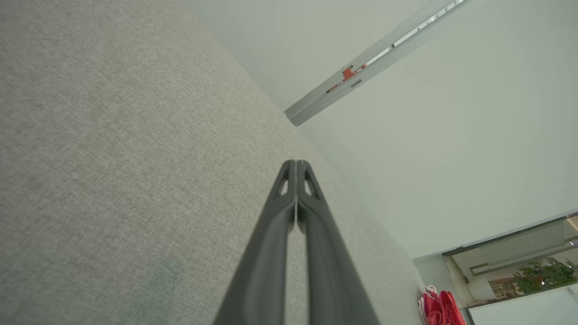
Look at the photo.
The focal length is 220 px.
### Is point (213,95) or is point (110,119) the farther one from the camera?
point (213,95)

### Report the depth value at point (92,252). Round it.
12 cm

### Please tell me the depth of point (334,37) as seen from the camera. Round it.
61 cm

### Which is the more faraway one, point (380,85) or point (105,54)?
point (380,85)

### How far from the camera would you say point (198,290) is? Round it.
16 cm

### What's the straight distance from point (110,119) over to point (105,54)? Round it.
7 cm

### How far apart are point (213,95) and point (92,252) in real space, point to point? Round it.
20 cm

